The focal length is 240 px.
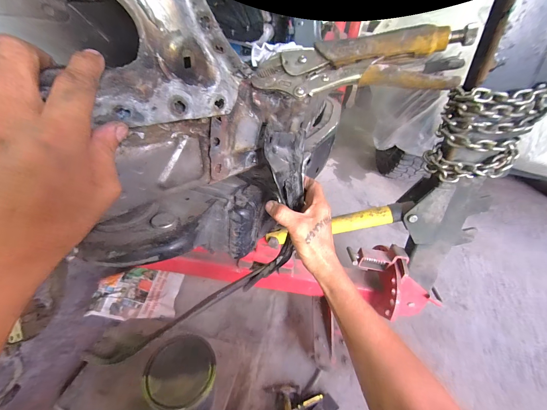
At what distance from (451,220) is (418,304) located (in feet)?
1.127

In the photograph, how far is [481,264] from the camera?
1.287 metres

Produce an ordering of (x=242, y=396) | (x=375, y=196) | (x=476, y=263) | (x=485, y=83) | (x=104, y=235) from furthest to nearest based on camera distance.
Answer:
(x=375, y=196) → (x=476, y=263) → (x=242, y=396) → (x=485, y=83) → (x=104, y=235)

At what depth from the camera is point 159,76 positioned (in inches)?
8.67

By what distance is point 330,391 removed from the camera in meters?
0.777

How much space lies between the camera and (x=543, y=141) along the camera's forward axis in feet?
3.646

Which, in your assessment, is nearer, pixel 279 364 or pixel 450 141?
pixel 450 141

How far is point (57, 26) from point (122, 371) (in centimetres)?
83.5

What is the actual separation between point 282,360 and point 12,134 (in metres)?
0.900

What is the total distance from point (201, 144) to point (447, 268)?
1339mm

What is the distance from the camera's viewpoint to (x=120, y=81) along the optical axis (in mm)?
199

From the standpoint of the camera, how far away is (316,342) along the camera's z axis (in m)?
0.784

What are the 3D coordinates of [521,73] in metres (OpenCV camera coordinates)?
(0.519, -0.277, 0.512)

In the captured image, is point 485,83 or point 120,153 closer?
point 120,153

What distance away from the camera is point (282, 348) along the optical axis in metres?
0.846

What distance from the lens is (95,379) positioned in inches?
27.32

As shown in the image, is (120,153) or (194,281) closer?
(120,153)

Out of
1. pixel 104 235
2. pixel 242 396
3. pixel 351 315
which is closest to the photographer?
pixel 104 235

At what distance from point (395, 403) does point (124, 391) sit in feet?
2.476

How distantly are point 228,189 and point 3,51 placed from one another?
26.5cm

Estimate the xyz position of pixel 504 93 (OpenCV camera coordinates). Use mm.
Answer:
(494, -239, 522)

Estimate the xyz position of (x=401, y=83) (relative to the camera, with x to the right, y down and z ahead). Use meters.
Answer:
(0.129, -0.122, 0.245)

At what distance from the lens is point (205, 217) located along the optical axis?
0.326 metres
